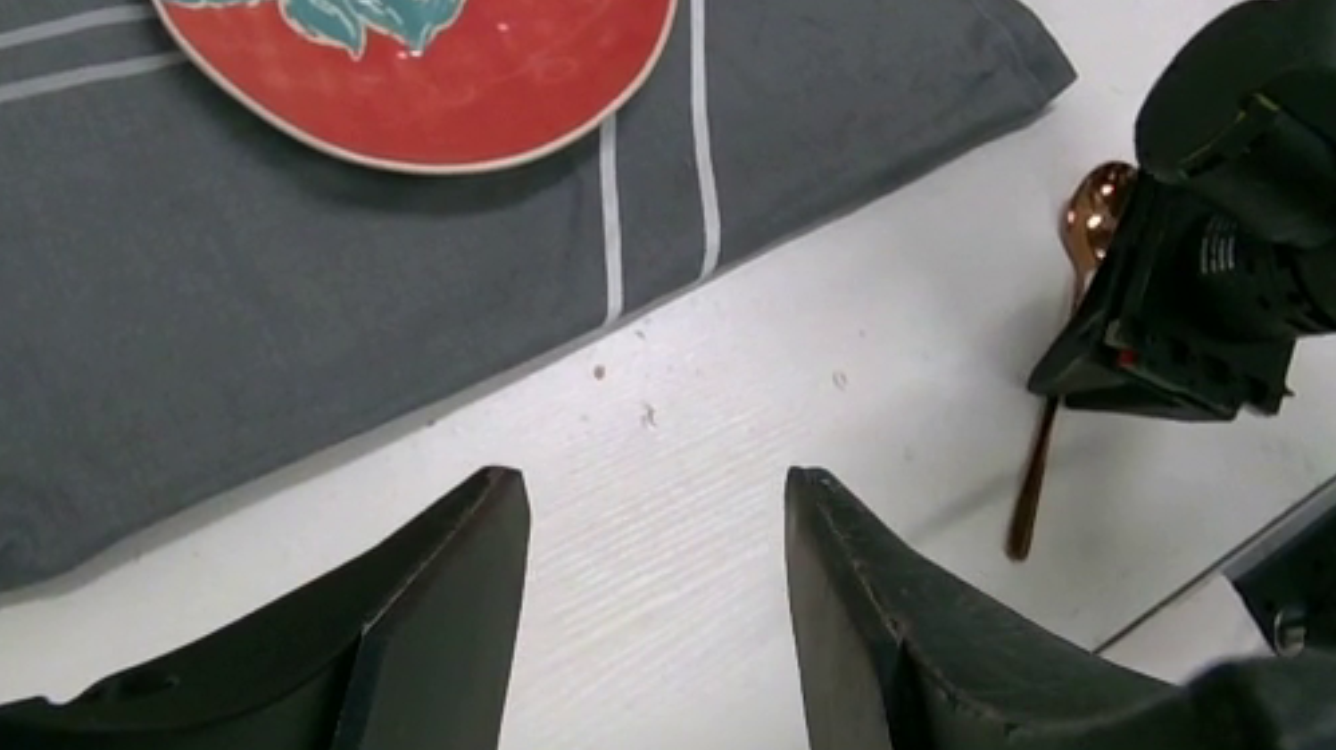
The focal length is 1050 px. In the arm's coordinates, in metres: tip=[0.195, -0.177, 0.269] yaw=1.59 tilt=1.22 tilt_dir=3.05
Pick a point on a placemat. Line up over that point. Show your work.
Placemat: at (113, 301)
Going straight down, the gripper lands at: (462, 625)
Error right in the picture ≈ -0.132 m
Error up in the picture ≈ 0.110 m
Picture right, in the arm's axes = (cos(yaw), sin(yaw)) = (cos(1.59), sin(1.59)) = (-0.019, 1.000)
Picture up, in the arm's axes = (-sin(yaw), cos(yaw)) = (-1.000, -0.019)
Move = error right · picture right + error up · picture up = -0.132 · (-0.019, 1.000) + 0.110 · (-1.000, -0.019) = (-0.107, -0.134) m
Goal = tip + move = (0.195, -0.177) + (-0.107, -0.134) = (0.088, -0.311) m
Distance to move = √((-0.107)² + (-0.134)²) = 0.171 m
Lined up before moving (within 0.02 m)? 0.171 ≥ 0.02, so no
